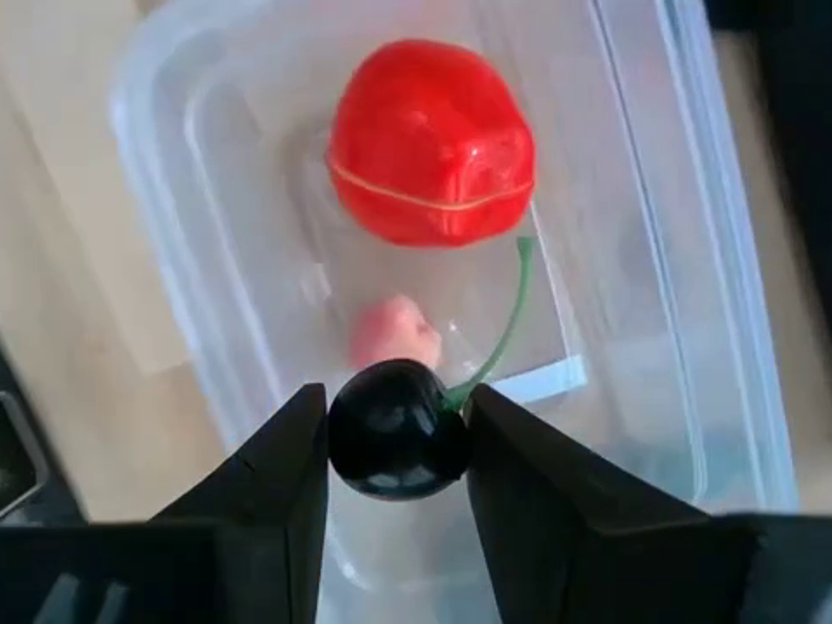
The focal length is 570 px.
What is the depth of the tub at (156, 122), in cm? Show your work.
True size ≈ 21.5 cm
Edge pixels: (158, 255), (754, 255)
Apparent size = 754 - 158 = 596 px
Distance = focal length · true size / apparent size = 570 · 21.5 / 596 = 20.6 cm
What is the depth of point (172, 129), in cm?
20.4
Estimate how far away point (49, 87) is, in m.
0.207
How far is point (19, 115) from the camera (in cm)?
21.0
